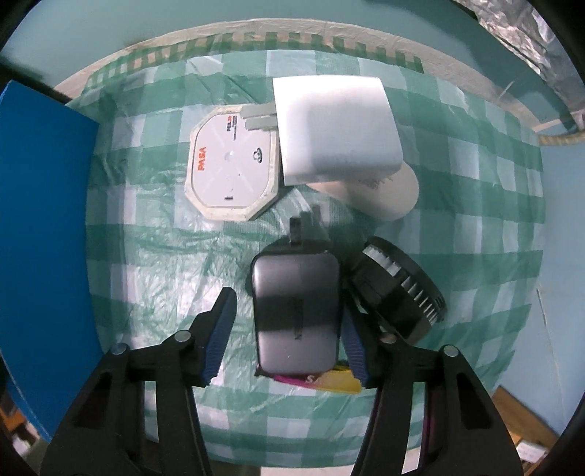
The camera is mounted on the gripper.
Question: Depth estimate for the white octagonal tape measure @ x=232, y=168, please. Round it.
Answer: Close to 11cm.

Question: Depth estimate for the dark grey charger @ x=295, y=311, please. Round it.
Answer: Close to 10cm.

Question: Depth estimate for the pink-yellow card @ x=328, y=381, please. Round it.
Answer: Close to 13cm.

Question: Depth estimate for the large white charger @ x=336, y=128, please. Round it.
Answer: Close to 8cm.

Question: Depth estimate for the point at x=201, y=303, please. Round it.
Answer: Close to 14cm.

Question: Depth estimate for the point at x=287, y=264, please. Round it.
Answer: Close to 10cm.

